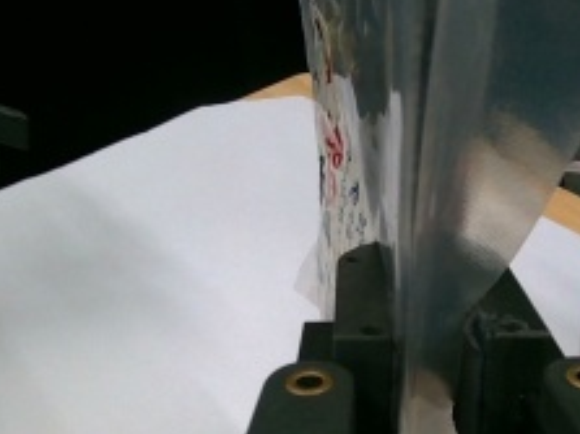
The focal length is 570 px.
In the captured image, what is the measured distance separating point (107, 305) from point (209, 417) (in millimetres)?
147

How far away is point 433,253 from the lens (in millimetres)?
74

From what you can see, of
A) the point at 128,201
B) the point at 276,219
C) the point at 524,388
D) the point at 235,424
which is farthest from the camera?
the point at 128,201

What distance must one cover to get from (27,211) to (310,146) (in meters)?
0.292

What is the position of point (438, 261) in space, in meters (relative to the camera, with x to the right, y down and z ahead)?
(0.020, 0.006, 0.075)

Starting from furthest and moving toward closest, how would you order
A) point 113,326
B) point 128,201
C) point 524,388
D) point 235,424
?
point 128,201 > point 113,326 > point 235,424 > point 524,388

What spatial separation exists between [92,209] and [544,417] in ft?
1.867

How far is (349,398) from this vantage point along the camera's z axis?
0.216 feet

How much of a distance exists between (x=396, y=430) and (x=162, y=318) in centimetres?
40.5

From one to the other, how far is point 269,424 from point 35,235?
55.5 cm

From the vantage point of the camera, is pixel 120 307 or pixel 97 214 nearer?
pixel 120 307

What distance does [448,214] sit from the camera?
7.1cm

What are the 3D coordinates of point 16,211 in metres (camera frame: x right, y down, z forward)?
(-0.266, -0.004, 0.599)

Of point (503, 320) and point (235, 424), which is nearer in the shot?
point (503, 320)

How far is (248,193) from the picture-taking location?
0.581 metres

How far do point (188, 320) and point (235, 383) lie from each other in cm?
7.5

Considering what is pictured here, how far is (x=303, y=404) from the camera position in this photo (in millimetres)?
66

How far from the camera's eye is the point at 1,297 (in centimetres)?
50.5

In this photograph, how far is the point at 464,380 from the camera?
0.081 meters

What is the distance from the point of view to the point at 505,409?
2.91 inches

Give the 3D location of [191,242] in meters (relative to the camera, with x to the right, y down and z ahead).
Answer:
(-0.088, 0.024, 0.531)

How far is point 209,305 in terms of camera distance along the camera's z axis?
0.468m
